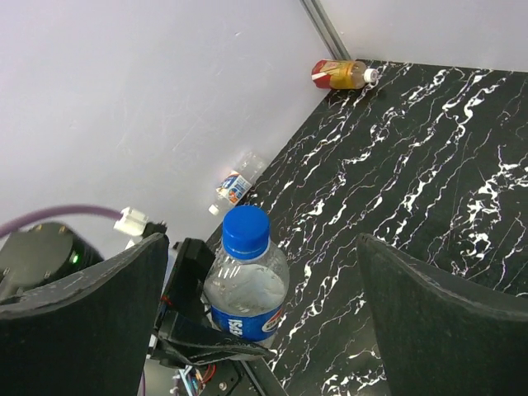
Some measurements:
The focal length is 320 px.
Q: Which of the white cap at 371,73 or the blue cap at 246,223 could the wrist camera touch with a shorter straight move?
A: the blue cap
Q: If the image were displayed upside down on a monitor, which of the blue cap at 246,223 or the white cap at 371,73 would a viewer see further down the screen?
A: the white cap
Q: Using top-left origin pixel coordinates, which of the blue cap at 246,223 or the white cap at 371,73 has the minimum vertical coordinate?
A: the white cap
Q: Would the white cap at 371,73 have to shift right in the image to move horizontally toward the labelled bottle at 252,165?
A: no
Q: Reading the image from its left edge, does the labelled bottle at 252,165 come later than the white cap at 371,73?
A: no
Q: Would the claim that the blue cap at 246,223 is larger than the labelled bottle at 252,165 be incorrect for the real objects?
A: yes
